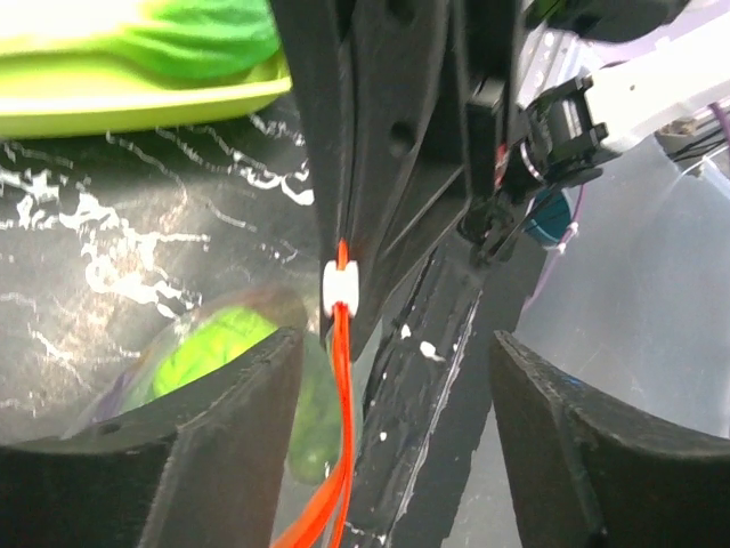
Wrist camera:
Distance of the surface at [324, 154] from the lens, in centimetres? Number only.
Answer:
15.1
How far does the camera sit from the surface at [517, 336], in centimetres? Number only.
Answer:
51.5
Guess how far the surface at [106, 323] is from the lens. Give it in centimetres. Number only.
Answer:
36.9
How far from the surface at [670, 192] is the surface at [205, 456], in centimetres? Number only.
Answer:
79.0
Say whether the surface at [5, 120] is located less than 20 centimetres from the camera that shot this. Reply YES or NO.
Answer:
NO
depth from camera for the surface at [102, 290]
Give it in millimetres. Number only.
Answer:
372
